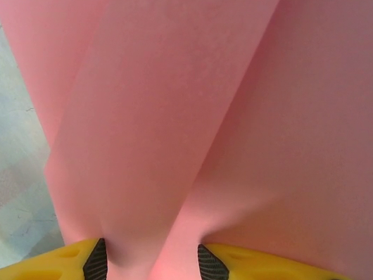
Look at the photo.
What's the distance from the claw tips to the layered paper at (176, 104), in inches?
2.2

